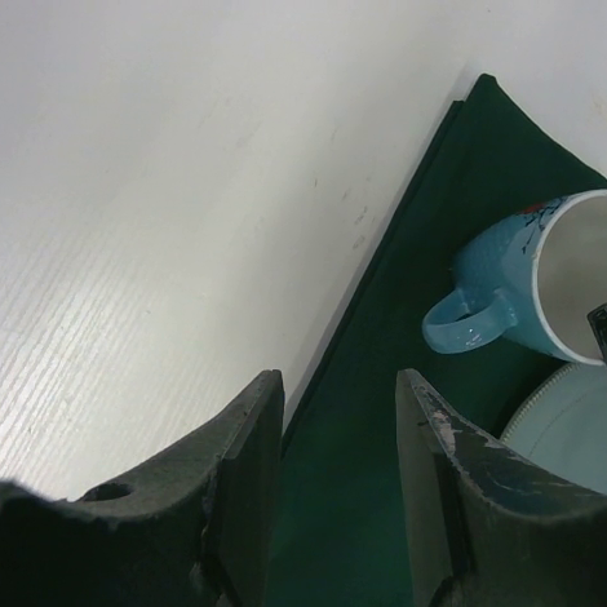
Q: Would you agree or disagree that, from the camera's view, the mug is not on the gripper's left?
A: agree
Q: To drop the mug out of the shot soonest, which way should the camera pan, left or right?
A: left
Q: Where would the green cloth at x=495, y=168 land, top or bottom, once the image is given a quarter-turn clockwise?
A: bottom
